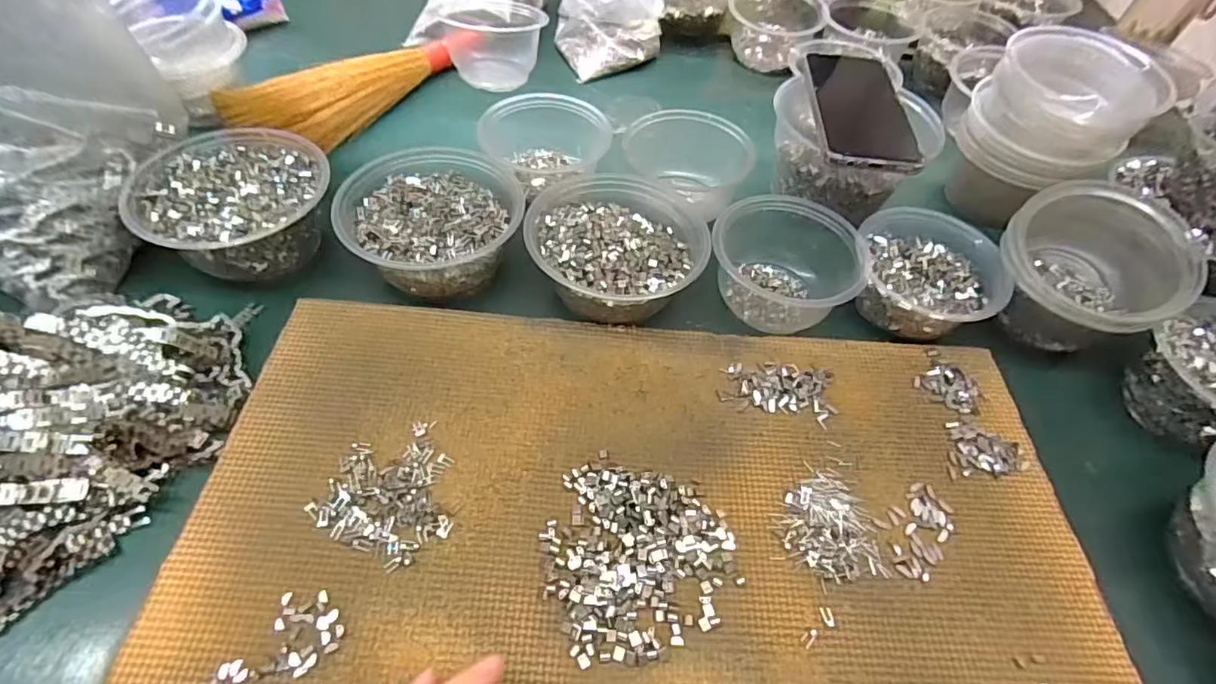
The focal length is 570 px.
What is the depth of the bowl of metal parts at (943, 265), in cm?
45.4
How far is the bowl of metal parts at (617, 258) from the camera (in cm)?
45.1
